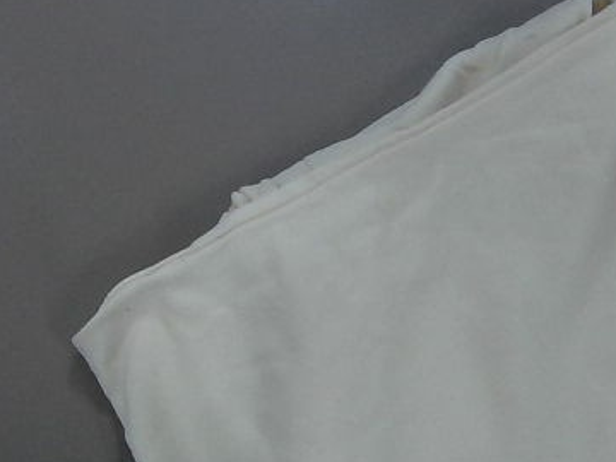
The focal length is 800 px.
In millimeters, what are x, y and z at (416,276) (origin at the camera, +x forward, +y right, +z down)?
(254, 34, 14)

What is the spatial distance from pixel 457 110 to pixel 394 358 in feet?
0.287

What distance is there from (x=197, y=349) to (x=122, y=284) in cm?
3.1

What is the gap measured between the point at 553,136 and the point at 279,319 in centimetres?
11.1

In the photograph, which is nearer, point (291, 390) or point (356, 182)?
point (291, 390)

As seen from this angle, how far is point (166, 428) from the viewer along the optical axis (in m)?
0.235

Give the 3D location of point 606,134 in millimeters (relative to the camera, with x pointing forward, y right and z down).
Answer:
(273, 101, -33)

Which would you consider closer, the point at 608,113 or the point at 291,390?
the point at 291,390

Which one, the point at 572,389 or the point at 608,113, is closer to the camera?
the point at 572,389

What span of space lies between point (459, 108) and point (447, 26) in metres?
0.032

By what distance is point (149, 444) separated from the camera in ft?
0.764

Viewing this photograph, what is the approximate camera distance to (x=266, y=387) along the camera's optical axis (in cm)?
24.0

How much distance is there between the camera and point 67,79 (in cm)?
26.3

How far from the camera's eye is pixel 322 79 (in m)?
0.271

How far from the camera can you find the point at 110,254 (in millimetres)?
248

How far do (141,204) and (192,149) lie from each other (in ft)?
0.081

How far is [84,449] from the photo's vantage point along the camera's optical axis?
23.1 centimetres

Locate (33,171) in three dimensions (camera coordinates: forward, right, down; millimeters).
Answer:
(253, -88, -19)

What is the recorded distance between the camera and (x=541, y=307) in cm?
25.5

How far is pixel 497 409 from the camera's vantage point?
0.803 ft

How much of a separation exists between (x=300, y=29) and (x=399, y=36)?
0.035 meters
